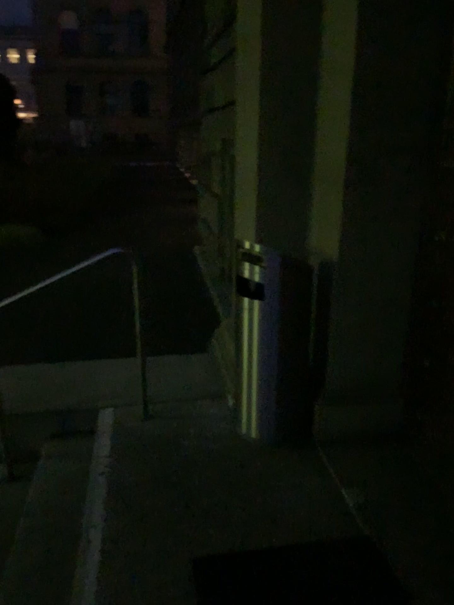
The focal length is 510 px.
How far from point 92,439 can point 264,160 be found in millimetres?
1783

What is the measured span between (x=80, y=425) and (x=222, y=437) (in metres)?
0.87

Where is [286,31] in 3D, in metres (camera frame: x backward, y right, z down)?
(-2.48, 0.29, -1.30)

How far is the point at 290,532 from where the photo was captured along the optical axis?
2010 millimetres

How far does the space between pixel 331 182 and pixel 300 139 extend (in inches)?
16.6

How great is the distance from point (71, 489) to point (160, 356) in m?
1.24

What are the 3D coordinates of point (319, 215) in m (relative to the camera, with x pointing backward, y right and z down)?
(-2.56, 0.47, -0.41)

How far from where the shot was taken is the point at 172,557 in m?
1.89

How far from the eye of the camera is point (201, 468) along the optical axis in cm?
240

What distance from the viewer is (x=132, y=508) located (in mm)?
2139

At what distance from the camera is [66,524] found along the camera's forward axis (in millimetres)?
2260

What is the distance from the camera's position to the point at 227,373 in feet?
10.3

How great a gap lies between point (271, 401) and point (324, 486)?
46 cm

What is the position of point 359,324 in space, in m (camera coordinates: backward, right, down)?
(-2.50, 0.66, 0.14)

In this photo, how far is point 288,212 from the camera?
2.75 metres

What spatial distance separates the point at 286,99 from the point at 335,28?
454mm

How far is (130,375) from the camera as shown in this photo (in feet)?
10.8

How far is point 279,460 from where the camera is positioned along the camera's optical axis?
8.03ft
